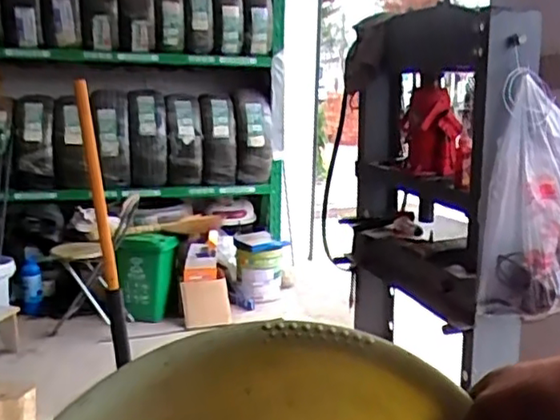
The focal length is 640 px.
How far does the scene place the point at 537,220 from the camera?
1.215m

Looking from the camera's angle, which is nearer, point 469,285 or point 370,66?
point 469,285

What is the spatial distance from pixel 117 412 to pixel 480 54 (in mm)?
1043

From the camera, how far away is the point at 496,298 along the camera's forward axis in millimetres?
1260

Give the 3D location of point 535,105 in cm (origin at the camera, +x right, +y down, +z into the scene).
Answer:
(50.2, -20.6, 122.4)

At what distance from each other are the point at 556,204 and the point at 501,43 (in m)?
0.333

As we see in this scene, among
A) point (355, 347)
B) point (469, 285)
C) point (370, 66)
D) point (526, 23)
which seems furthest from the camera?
point (370, 66)

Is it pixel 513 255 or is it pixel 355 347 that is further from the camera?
pixel 513 255

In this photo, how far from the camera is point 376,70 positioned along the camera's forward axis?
1693mm

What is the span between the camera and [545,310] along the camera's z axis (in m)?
1.249

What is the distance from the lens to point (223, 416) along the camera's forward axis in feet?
1.803

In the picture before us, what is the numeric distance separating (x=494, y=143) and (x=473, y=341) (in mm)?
410

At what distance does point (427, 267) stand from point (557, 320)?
0.966 feet

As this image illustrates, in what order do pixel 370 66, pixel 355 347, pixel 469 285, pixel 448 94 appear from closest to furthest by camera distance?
pixel 355 347 → pixel 469 285 → pixel 448 94 → pixel 370 66

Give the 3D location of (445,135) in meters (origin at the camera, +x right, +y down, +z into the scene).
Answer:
(0.396, -0.180, 1.505)

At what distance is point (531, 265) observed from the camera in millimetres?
1235

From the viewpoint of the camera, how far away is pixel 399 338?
1.975 m

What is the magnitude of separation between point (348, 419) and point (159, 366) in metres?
0.162

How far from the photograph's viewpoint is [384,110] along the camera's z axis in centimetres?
181.5

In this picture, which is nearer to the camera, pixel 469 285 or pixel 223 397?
pixel 223 397

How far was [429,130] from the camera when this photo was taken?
5.018 ft

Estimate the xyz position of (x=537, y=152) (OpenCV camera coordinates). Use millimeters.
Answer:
(519, -115, 1252)

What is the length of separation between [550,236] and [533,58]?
0.357m
